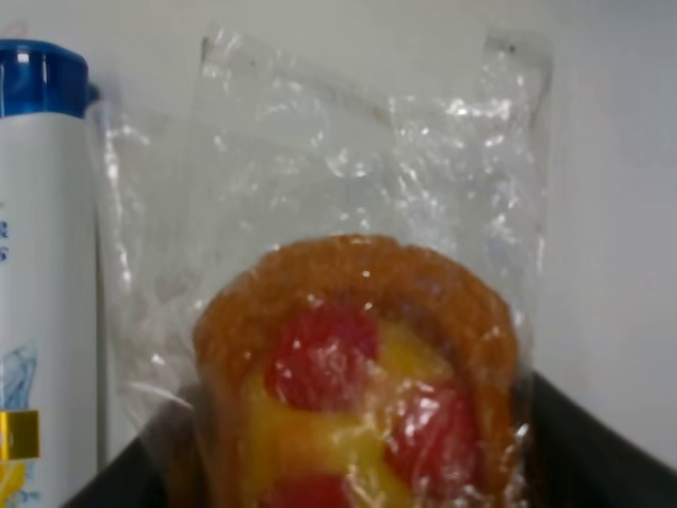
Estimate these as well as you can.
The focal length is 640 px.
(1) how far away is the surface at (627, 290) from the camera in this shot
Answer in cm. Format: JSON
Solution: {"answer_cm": 15.1}
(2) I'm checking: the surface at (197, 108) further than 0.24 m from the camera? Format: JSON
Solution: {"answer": false}
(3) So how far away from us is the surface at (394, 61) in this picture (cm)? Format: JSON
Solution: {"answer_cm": 17.0}
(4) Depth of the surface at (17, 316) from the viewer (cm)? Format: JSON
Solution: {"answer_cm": 16.1}
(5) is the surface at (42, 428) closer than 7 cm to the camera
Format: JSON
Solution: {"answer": false}
